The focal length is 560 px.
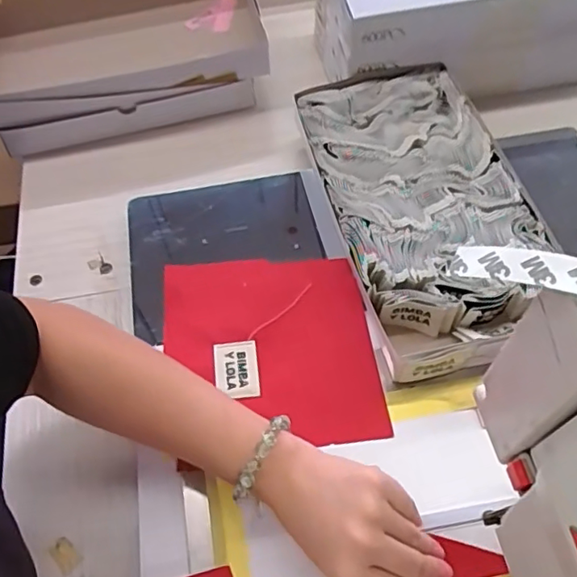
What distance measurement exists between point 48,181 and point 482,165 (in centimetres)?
43.3

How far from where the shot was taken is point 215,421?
37.3 centimetres

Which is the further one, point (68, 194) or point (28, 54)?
point (28, 54)

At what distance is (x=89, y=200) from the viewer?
57.7 cm

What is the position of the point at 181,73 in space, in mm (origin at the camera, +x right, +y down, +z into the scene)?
(-110, -220, 584)

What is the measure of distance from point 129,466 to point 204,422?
9.7 centimetres

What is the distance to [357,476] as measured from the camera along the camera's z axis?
1.102 feet

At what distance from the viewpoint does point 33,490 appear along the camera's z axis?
1.399ft

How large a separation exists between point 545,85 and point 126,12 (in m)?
0.49

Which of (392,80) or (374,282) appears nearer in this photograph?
(374,282)

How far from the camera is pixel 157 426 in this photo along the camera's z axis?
37.4cm

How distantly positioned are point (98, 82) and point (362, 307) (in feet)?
1.13

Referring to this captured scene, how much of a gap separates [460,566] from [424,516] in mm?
41

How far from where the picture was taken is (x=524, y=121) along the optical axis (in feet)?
2.10

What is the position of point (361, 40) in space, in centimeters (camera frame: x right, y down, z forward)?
(7.0, -23.9, 56.2)

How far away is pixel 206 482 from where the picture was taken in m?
0.41

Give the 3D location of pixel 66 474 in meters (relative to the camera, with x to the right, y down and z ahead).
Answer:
(-0.177, 0.149, 0.432)

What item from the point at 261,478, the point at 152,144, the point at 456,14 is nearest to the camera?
the point at 261,478

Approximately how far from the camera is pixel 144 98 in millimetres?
596

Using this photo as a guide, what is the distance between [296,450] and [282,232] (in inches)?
8.97

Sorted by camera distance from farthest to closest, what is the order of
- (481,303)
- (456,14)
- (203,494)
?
1. (456,14)
2. (481,303)
3. (203,494)

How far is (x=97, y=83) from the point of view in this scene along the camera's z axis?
22.22 inches
